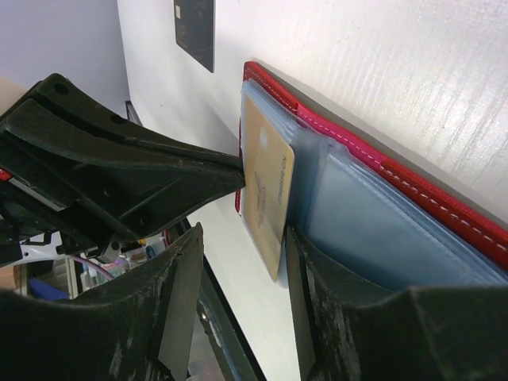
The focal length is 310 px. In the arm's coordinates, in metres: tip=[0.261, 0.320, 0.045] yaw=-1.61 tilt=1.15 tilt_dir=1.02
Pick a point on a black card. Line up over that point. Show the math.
Black card: at (194, 15)
Where the gripper would land: (270, 226)
Offset right in the picture ≈ -0.124 m
Offset up in the picture ≈ 0.105 m
Picture right, in the arm's axes = (cos(yaw), sin(yaw)) = (cos(-1.61), sin(-1.61)) = (-0.039, -0.999)
Picture up, in the arm's axes = (-sin(yaw), cos(yaw)) = (0.999, -0.039)
Move = offset right × picture right + offset up × picture up = -0.124 × (-0.039, -0.999) + 0.105 × (0.999, -0.039) = (0.110, 0.120) m
Goal = tip + move = (0.261, 0.320) + (0.110, 0.120) = (0.371, 0.440) m
Distance to move = √(0.110² + 0.120²) = 0.163 m
Lined up to begin with (within 0.02 m)? 0.163 ≥ 0.02, so no
